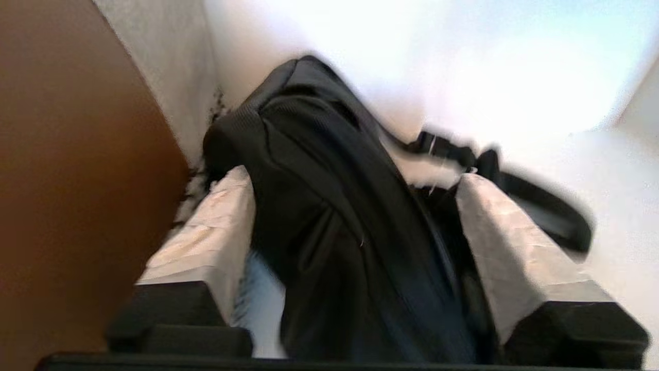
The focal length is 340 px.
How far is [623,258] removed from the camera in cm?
38.7

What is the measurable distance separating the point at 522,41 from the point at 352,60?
243 millimetres

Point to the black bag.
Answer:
[330, 216]

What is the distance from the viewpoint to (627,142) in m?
0.536

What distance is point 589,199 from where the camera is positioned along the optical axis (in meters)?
0.456

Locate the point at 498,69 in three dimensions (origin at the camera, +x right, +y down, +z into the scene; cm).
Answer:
(24.1, -17.2, 47.6)

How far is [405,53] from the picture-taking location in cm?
43.9

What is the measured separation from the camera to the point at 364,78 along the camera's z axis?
17.60 inches

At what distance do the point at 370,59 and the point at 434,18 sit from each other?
0.316ft

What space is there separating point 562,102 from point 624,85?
0.104 meters

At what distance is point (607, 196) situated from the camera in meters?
0.458

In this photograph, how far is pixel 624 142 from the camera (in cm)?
53.7

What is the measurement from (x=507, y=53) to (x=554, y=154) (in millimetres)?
184

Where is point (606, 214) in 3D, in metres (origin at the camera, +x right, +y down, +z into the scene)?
(0.363, 0.032, 0.436)

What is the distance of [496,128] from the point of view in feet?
1.781
